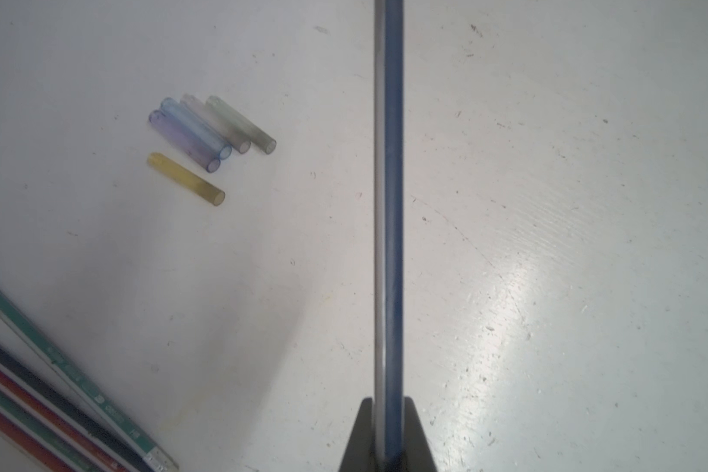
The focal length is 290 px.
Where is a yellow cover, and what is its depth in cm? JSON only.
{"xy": [186, 179], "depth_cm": 18.5}
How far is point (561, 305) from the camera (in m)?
0.199
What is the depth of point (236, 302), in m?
0.182
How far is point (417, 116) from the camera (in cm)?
20.3
